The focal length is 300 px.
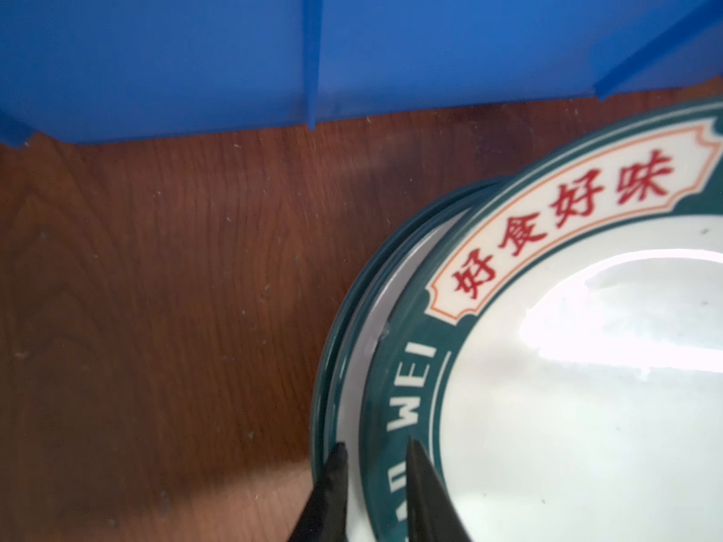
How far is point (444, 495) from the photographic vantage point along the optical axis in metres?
0.067

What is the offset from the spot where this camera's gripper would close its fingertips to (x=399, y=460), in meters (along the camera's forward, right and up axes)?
(0.012, 0.008, -0.009)

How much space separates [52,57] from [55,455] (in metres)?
0.125

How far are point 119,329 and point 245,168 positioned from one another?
0.077 meters

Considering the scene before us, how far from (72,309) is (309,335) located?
0.290 ft

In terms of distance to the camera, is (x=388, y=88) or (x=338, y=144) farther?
(x=338, y=144)

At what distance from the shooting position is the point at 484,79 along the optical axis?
123 mm

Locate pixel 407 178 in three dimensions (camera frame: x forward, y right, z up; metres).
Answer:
(0.146, 0.022, 0.041)

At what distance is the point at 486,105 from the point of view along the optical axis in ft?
0.507

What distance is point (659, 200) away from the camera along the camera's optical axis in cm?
9.1

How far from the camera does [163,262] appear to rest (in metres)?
0.128

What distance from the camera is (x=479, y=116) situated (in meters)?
0.153

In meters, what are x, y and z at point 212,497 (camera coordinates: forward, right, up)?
(0.126, -0.060, -0.087)

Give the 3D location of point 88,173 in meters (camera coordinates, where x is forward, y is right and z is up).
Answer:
(0.125, -0.105, 0.035)

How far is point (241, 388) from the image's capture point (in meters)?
0.130

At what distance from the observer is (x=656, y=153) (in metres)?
0.083

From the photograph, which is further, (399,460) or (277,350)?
(277,350)

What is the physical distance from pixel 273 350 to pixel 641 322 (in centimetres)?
14.4

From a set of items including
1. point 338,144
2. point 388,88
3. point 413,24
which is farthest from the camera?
point 338,144

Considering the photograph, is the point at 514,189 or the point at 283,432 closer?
the point at 514,189

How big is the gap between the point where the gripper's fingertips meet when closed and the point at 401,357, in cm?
2.8

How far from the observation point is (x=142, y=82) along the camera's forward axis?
96mm

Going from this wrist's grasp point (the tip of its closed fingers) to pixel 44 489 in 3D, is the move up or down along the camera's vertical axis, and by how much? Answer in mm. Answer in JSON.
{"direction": "down", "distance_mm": 22}

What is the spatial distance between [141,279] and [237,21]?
3.75 inches

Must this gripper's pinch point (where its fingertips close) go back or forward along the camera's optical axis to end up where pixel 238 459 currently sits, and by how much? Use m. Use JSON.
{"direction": "forward", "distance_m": 0.036}

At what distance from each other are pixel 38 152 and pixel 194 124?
0.058m

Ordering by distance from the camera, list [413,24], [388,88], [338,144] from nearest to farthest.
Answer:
1. [413,24]
2. [388,88]
3. [338,144]
